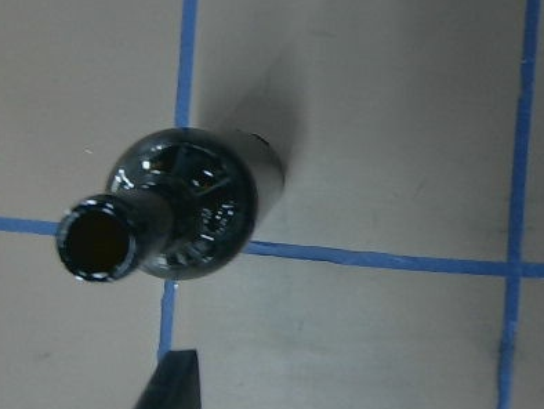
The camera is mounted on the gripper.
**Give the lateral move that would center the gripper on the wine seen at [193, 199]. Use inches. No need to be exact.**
Approximately 3 inches to the left.

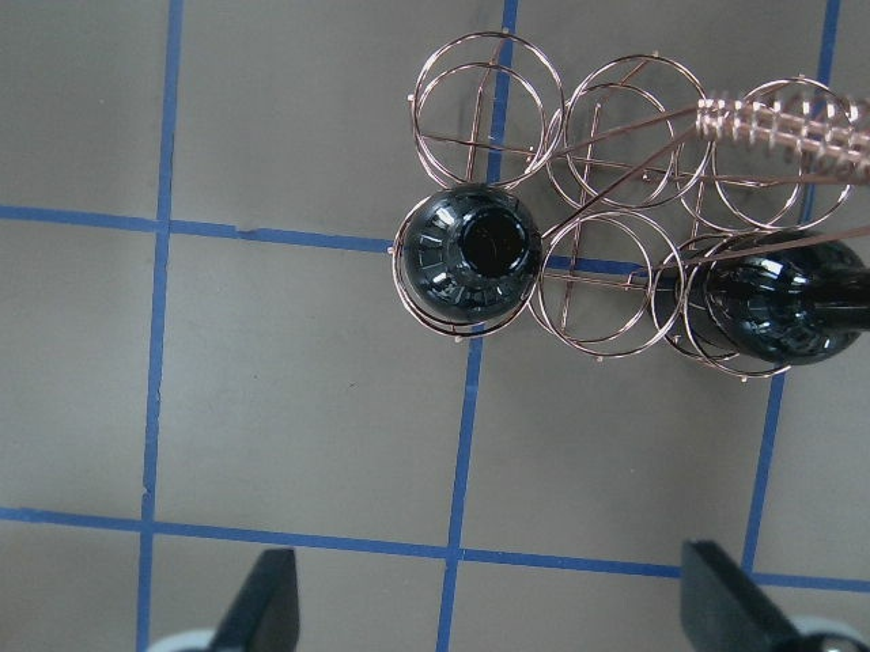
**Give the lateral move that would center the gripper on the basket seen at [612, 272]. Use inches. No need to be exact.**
Approximately 5 inches to the right.

